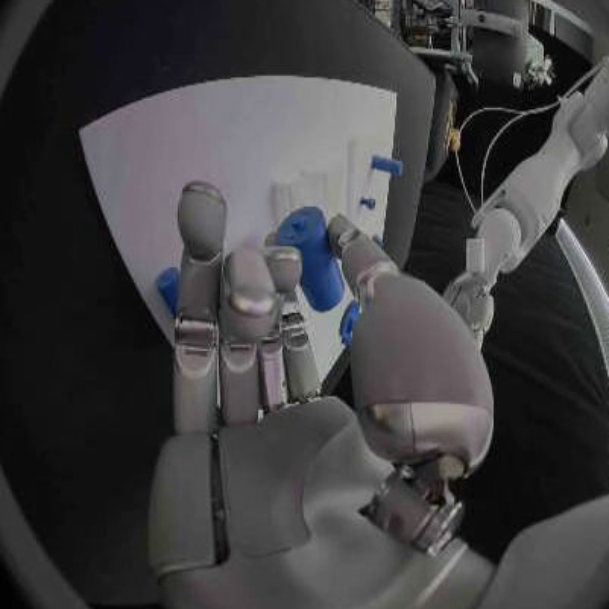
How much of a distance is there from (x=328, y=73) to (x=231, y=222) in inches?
6.04

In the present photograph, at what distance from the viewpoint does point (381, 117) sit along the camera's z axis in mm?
245

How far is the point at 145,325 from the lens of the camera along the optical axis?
116 millimetres

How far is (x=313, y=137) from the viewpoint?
16.7cm

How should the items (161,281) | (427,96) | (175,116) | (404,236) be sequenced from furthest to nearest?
(404,236) > (427,96) > (161,281) > (175,116)

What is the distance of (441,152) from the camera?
3.786ft

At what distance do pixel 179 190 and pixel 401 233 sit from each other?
60.9 centimetres

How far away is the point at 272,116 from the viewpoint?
0.423ft

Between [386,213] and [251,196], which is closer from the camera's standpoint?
[251,196]

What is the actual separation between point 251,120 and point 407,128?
400 millimetres

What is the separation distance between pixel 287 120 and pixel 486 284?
1.168ft

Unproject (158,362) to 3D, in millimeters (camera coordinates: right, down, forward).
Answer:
(-111, 37, 133)

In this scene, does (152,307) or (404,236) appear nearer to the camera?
(152,307)

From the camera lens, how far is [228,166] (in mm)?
121

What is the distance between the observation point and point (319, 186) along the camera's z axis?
0.648 feet

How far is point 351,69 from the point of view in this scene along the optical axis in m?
0.167

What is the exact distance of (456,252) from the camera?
1378 millimetres

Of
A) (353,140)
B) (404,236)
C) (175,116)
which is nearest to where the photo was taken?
(175,116)

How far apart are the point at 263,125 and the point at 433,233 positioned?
6.343 feet

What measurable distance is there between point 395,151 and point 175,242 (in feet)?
1.293

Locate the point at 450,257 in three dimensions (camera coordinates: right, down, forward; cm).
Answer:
(115.3, -28.3, 134.6)

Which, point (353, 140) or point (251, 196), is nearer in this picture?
point (251, 196)

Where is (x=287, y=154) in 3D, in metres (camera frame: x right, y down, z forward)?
(-0.016, -0.101, 0.153)
